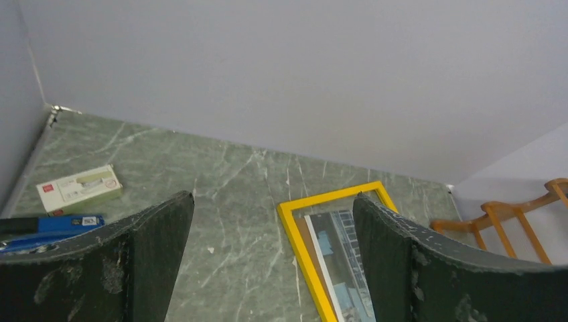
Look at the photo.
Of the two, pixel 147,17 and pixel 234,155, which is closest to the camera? pixel 147,17
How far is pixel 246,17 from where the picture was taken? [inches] about 18.9 inches
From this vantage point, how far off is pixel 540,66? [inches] about 24.0 inches
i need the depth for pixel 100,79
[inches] about 21.8 inches
